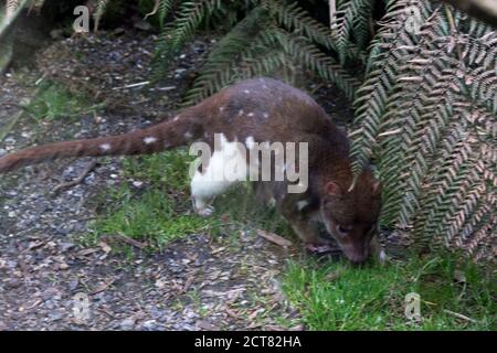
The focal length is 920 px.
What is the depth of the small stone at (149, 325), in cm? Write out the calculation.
Opposite edges: (141, 325), (156, 325)
True size ~ 5.6 cm
Size in pixels = 156 - 141 = 15 px
Depth = focal length * true size / size in pixels = 920 * 5.6 / 15 = 343.5 cm
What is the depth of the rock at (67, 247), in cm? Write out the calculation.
Opposite edges: (60, 247), (75, 245)
True size ~ 6.6 cm
Size in pixels = sqrt((75 - 60)**2 + (247 - 245)**2) = 15 px
Depth = focal length * true size / size in pixels = 920 * 6.6 / 15 = 404.8 cm
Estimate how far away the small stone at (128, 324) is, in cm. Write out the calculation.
Opposite edges: (119, 324), (135, 323)
True size ~ 5.9 cm
Size in pixels = sqrt((135 - 119)**2 + (324 - 323)**2) = 16 px
Depth = focal length * true size / size in pixels = 920 * 5.9 / 16 = 339.2 cm
